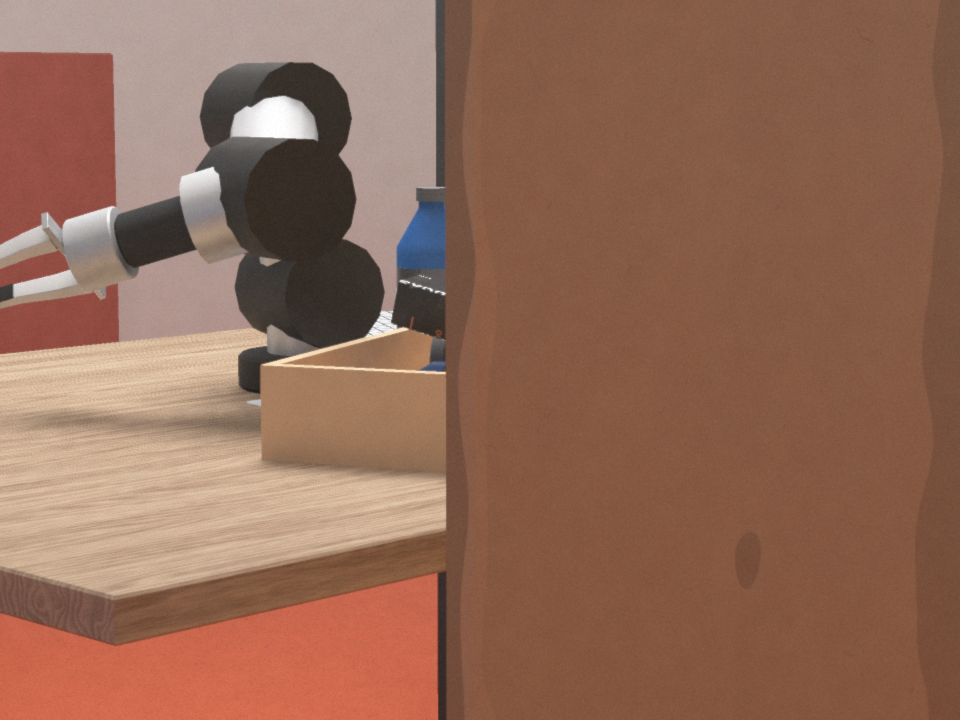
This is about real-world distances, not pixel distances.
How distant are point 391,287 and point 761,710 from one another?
4.611 meters

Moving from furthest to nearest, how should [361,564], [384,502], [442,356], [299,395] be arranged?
[442,356], [299,395], [384,502], [361,564]

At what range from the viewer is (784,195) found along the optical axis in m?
1.187

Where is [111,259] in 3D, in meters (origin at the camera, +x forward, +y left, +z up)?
(1.897, 0.320, 0.087)

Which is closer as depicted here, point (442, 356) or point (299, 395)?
point (299, 395)

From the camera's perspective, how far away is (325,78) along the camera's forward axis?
2.037m

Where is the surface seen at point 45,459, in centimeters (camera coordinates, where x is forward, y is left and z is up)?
(171.5, 34.1, -7.8)

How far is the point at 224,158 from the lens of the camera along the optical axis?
1.890 meters

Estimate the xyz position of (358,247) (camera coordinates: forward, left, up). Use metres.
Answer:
(2.073, 0.115, 0.107)

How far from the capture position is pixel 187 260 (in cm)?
536.2

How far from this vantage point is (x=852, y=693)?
1.278m

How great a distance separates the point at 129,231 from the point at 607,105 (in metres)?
0.903

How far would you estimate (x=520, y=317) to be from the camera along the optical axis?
1.041m

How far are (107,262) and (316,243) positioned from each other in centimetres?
18.8

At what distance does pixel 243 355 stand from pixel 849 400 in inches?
37.61

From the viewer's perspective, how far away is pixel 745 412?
1.178 m

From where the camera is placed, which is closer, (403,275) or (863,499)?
(863,499)

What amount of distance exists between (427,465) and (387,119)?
13.571ft

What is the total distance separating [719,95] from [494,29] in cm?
17.4

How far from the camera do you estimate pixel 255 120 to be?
77.43 inches

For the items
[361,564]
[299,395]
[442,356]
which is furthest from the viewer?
[442,356]

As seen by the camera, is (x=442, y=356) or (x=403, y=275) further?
(x=403, y=275)

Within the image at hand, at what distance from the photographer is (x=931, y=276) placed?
130.2 cm
